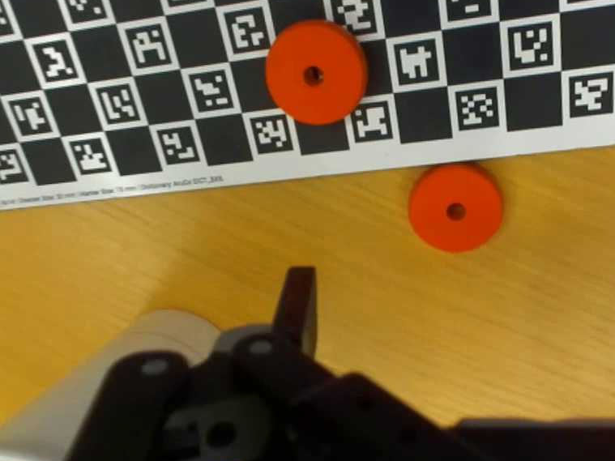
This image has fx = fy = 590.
In a mirrored copy of the camera image, which side of the orange circle @ (314, 60) would the white cup @ (36, 445) appear on: left or right?
A: right B: left
A

Interpolating halfway from the white cup @ (36, 445) toward the orange circle @ (314, 60), is the new point to the right or left of where you started?
A: right B: left
A

With y measured upward from the image's bottom edge, which of the white cup @ (36, 445) or the orange circle @ (314, 60) comes first when sorting by y descending?
A: the white cup B: the orange circle
B

